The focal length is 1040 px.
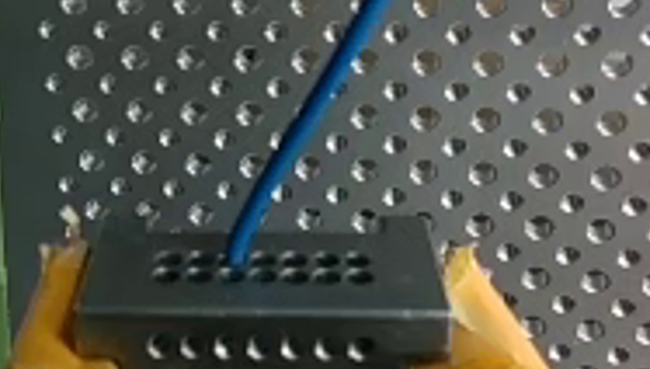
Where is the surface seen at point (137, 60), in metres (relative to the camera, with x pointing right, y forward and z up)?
(-0.066, 0.361, 0.043)

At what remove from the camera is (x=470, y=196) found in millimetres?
369

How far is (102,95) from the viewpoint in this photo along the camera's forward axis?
365 millimetres

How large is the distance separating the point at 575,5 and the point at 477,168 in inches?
2.53

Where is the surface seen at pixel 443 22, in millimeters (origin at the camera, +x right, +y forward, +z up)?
(38, 343, 53)

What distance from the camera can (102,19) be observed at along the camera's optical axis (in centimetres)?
35.3

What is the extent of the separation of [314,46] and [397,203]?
6.5 centimetres

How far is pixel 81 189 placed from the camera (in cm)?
38.2

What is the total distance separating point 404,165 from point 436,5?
58mm

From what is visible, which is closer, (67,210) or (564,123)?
(564,123)

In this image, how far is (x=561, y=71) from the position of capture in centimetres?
34.8

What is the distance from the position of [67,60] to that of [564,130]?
0.17m

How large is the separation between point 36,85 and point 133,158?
4.3 centimetres

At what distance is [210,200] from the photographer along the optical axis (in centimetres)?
37.9

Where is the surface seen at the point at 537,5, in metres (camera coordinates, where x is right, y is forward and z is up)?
(0.067, 0.338, 0.057)

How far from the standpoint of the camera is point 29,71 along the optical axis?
36.4 centimetres

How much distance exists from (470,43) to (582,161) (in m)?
0.06

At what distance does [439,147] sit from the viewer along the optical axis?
36.2 cm

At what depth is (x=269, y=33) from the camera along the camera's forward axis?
352 millimetres
